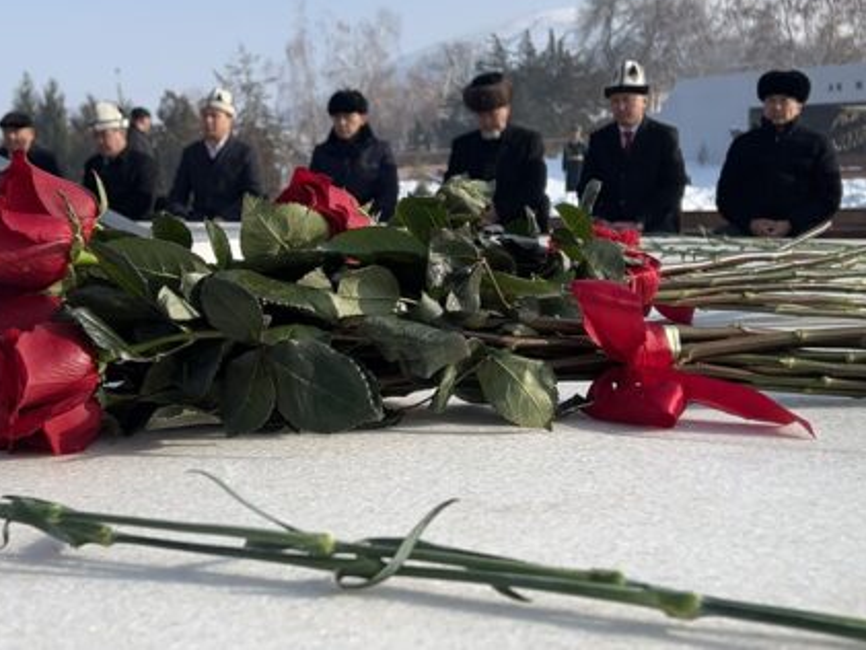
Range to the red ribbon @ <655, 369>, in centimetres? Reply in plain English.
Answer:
Along the camera's viewing axis, the red ribbon @ <655, 369> is 89.8 cm out.
